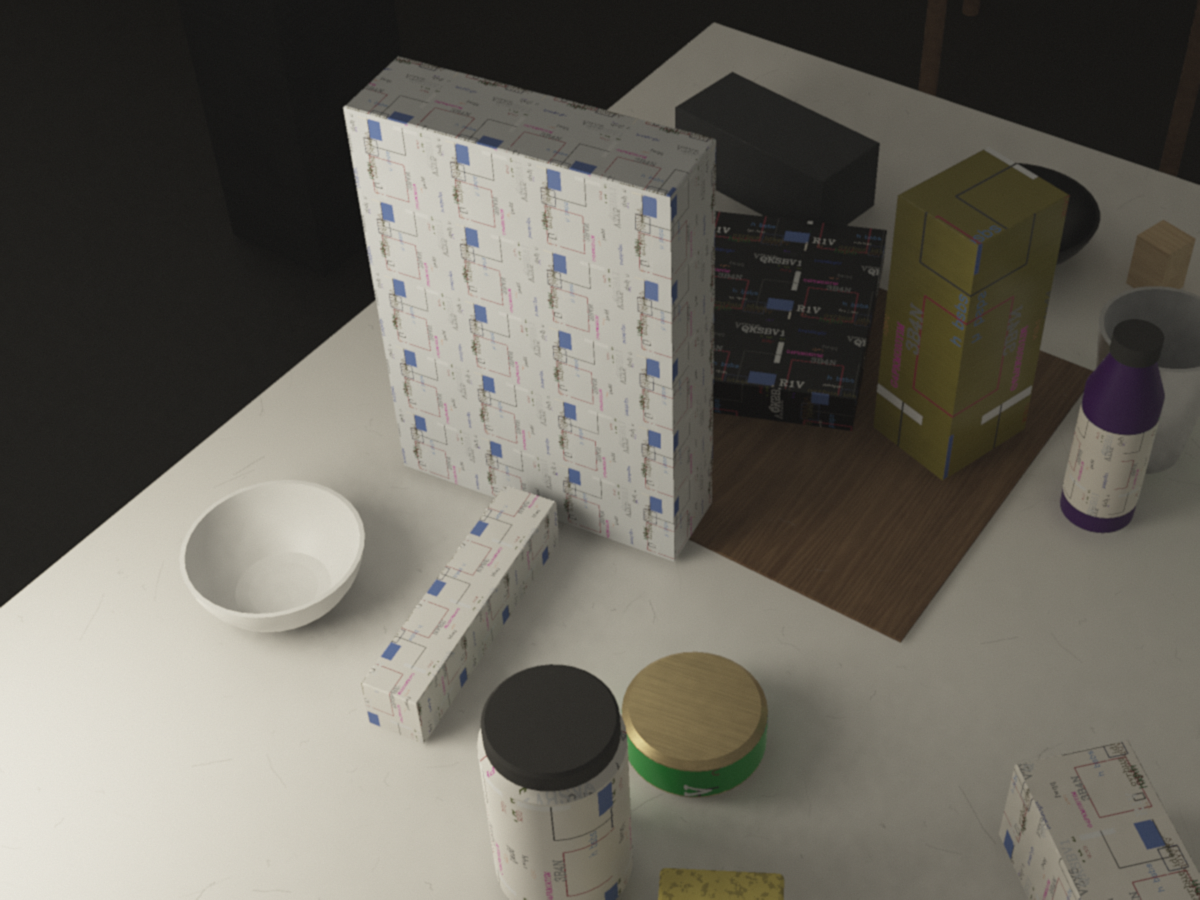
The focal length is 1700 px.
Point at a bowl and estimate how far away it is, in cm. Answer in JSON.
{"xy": [273, 554], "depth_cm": 112.4}
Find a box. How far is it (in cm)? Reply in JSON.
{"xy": [461, 614], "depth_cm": 103.6}
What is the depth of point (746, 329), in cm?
122.0
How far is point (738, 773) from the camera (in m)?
0.975
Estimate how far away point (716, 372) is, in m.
1.189
